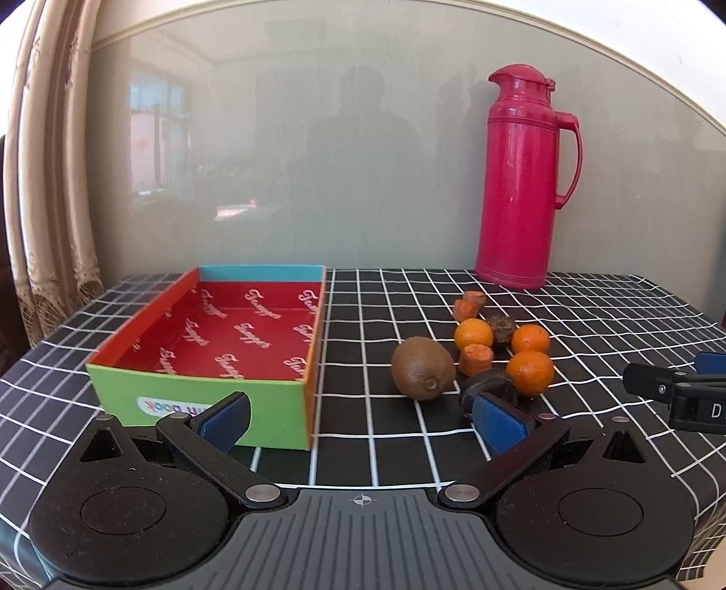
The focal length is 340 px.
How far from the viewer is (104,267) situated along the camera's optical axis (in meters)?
0.581

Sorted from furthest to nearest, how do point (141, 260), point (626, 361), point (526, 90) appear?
point (141, 260), point (526, 90), point (626, 361)

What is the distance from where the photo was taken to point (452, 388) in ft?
0.909

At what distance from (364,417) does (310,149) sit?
46.9cm

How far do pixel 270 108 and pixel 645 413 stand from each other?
674 mm

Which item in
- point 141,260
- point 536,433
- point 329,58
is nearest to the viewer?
point 536,433

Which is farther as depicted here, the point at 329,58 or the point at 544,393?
the point at 329,58

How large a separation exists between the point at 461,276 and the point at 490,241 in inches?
3.05

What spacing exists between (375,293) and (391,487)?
0.319 meters

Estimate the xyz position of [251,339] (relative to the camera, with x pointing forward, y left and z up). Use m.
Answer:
(0.340, 0.116, -0.027)

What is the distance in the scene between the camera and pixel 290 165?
54.1cm

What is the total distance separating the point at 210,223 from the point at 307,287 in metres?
0.306

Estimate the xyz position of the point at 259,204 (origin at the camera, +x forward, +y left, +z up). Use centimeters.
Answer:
(56.4, 18.4, 19.6)

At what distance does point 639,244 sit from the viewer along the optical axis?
1.999ft

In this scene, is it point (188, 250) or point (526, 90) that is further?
point (188, 250)

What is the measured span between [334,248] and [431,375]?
1.334 ft

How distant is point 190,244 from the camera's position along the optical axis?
0.583 m

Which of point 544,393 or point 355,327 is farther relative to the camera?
point 355,327

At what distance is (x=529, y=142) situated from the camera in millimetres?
428

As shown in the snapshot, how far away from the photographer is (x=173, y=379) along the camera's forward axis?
0.179 metres

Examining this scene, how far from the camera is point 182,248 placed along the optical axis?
1.915ft

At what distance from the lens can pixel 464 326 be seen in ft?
1.054

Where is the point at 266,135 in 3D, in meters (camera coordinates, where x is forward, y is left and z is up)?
(0.516, 0.167, 0.310)
